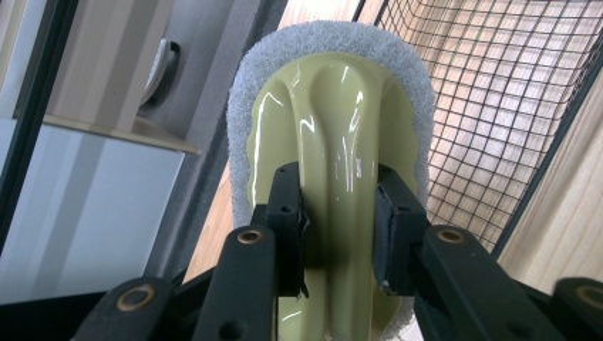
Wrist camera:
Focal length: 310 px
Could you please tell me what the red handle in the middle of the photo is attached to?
The handle is green, attached to a grey pad.

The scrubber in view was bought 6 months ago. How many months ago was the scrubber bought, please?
The scrubber was bought 6 months ago.

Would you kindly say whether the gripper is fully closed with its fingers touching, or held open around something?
The gripper is held partly open, with its fingers on either side of a handle.

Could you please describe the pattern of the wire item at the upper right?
It has a grid pattern of thin, dark wires.

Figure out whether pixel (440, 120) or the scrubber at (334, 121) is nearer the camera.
The scrubber at (334, 121).

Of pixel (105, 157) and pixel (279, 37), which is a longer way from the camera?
Pixel (105, 157).

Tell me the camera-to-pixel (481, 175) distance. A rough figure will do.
~26 centimetres.

